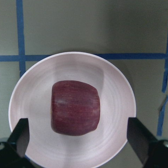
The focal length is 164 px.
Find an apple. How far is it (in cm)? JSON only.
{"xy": [75, 106], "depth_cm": 19.6}
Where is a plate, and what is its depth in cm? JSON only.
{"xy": [35, 90], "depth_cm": 26.0}
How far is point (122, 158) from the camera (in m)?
0.301
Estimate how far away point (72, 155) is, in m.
0.284
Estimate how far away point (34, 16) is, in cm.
24.8
